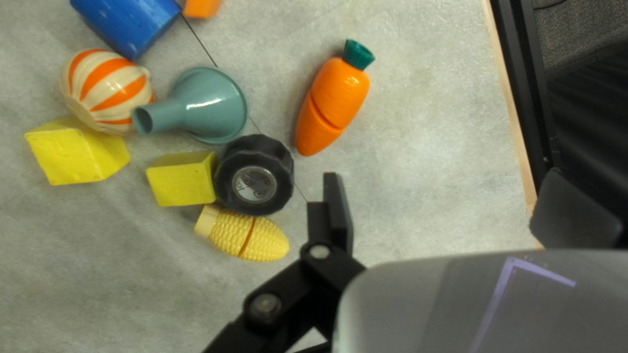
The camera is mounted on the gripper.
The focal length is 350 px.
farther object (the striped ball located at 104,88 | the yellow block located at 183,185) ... yellow block
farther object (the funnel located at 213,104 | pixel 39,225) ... pixel 39,225
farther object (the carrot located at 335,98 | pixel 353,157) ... pixel 353,157
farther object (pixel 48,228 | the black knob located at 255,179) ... pixel 48,228
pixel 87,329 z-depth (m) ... 0.370
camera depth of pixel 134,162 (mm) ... 269
